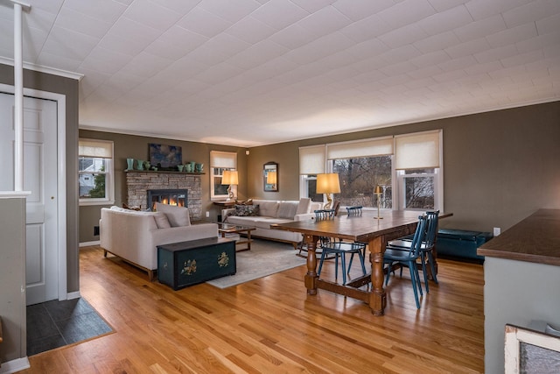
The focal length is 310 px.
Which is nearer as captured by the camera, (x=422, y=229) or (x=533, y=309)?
(x=533, y=309)

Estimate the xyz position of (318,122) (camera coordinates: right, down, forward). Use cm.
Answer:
(73, -121, 582)

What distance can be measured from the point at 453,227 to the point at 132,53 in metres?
5.38

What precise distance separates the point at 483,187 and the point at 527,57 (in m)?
2.62

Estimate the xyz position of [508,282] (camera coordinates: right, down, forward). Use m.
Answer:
(1.02, 0.42, 1.38)

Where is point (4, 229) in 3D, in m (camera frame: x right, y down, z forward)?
(-1.76, 0.27, 1.99)

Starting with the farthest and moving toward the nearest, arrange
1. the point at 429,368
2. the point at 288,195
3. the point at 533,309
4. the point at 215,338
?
the point at 288,195 > the point at 215,338 > the point at 429,368 > the point at 533,309

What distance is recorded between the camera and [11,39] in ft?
8.65

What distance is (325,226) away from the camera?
10.3ft

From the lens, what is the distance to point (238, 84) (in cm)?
369

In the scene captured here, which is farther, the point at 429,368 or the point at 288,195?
the point at 288,195

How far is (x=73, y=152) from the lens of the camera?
3350mm

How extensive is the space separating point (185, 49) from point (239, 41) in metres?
0.52

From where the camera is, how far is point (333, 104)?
4578 millimetres

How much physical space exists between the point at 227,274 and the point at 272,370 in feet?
7.11

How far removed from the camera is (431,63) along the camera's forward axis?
308cm

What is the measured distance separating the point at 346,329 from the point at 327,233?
0.80 m

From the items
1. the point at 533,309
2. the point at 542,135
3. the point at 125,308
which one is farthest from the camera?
the point at 542,135

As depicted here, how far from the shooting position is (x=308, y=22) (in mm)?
2320

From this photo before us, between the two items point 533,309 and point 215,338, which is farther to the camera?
point 215,338

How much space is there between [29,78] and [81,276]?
2491 mm

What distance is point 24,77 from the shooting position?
310 centimetres

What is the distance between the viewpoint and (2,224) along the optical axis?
1983 mm
